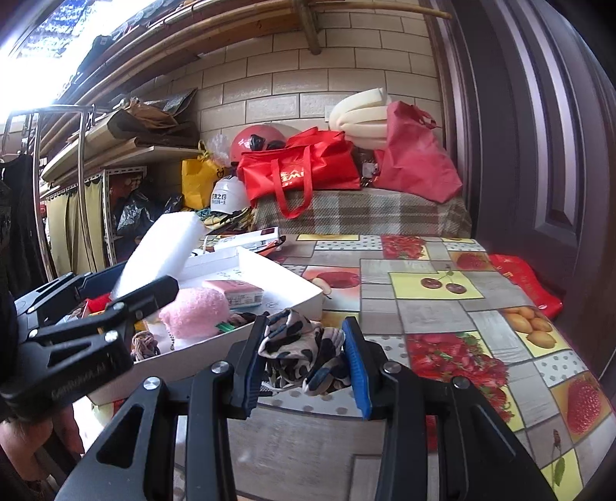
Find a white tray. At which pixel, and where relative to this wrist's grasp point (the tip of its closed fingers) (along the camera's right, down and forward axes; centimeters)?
[292, 296], offset (-2.0, 1.2, 19.8)

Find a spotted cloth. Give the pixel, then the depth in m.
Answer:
[297, 347], 0.098 m

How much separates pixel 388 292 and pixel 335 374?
28.8 centimetres

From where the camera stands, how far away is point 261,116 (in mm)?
983

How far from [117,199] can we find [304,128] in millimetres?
973

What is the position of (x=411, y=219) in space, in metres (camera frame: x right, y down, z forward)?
(0.325, -0.126, 0.671)

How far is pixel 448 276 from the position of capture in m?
0.389

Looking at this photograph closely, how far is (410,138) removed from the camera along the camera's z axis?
0.622 meters

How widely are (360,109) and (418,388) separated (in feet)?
2.757

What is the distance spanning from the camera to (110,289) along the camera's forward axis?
0.460 feet

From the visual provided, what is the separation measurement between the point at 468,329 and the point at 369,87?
107.7 cm

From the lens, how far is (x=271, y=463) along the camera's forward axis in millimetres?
121

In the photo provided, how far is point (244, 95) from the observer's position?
3.129 ft

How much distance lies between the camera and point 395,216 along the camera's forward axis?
68.8cm

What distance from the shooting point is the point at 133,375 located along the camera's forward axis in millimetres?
152

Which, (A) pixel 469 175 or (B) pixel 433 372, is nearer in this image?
(B) pixel 433 372

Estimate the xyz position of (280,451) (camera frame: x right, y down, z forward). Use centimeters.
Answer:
(-1.9, 13.8, 13.1)

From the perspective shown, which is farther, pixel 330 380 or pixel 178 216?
pixel 178 216

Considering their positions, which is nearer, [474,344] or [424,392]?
[424,392]
